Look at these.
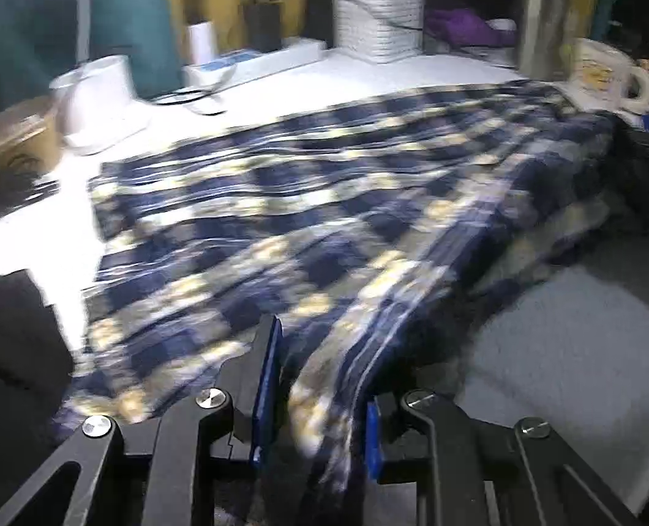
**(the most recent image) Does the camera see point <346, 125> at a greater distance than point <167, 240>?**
Yes.

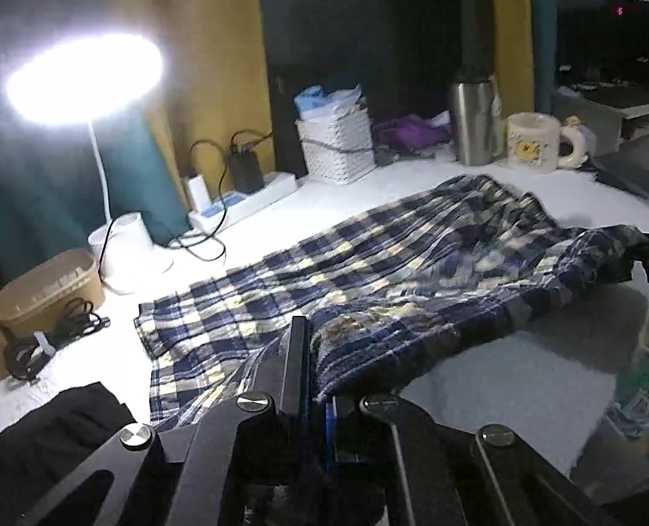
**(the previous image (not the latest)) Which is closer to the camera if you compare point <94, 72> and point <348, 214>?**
Point <348, 214>.

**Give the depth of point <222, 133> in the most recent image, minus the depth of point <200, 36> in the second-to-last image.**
0.186 meters.

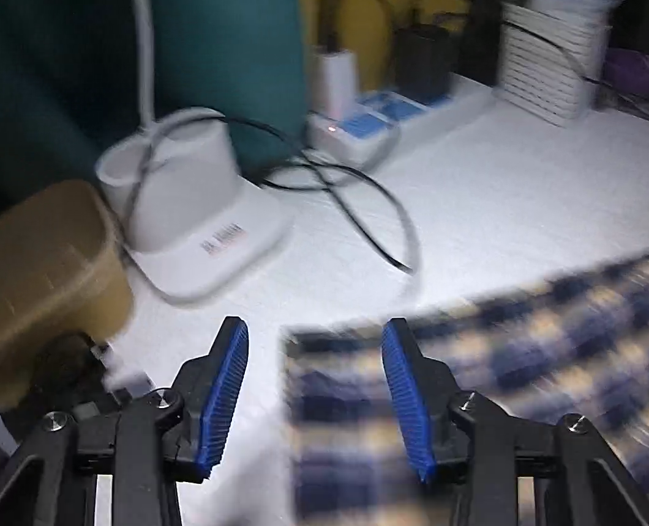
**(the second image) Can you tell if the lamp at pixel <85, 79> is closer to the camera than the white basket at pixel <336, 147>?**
Yes.

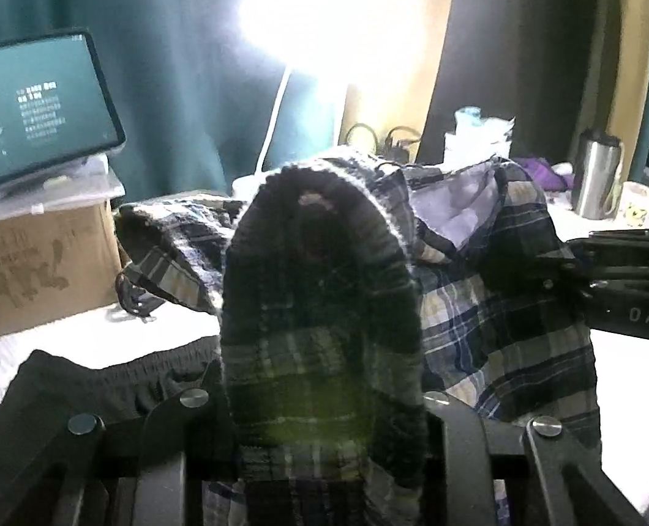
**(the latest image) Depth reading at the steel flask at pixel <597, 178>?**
Approx. 0.535 meters.

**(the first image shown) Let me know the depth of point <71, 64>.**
Approx. 0.301 meters.

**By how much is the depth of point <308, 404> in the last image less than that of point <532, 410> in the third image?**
0.071 meters.

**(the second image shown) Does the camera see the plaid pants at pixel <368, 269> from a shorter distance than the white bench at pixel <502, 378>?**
No.

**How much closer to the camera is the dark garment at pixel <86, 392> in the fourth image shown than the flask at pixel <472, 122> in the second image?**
0.321 meters.

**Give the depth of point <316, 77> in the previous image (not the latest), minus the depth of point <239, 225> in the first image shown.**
0.076 meters.

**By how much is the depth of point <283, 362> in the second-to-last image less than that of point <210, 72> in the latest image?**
0.207 meters.

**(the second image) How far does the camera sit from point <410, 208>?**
Approx. 0.486 meters.

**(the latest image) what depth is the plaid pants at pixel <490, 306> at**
Approx. 0.168 meters.

